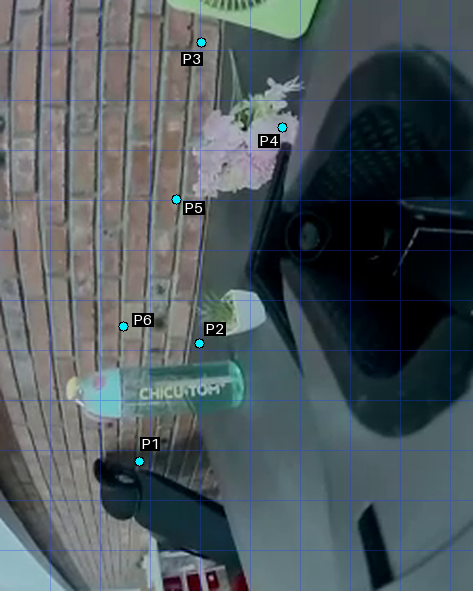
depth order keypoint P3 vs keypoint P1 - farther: keypoint P1
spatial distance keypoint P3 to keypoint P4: 13.7 inches
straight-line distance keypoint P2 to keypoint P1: 25.7 inches
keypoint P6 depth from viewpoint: 26.8 inches
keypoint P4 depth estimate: 11.3 inches
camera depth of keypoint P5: 22.3 inches
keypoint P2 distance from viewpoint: 27.8 inches
